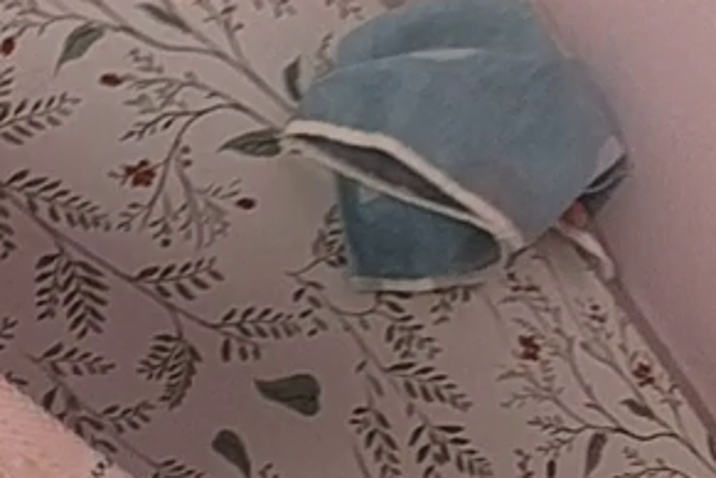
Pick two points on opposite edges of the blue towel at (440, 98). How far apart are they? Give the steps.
Real span ≈ 13.6 cm
Endpoints: (413, 3), (489, 271)
Apparent span = √((489 - 413)² + (271 - 3)²) = 279 px
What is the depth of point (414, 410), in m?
0.395
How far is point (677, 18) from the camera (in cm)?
37.9
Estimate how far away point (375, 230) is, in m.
0.406
